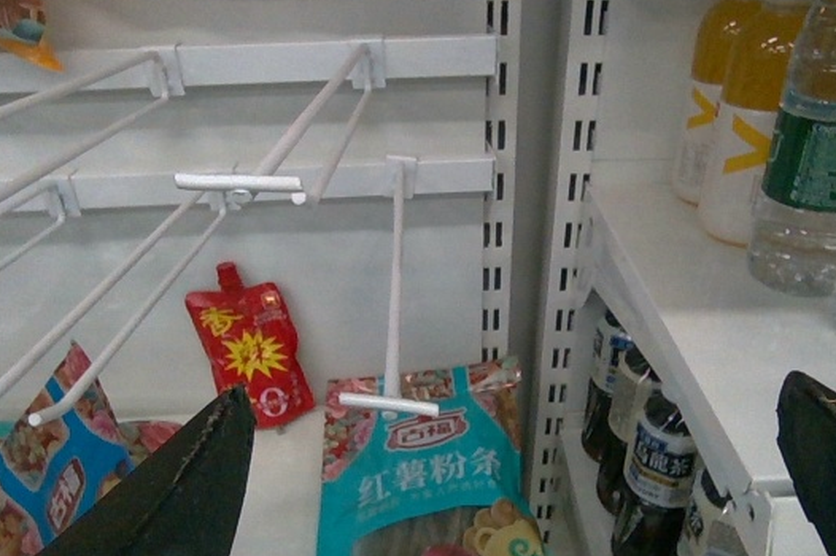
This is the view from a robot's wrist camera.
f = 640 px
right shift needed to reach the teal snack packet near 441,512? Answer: No
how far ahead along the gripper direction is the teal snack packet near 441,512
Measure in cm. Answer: About 26.1 centimeters
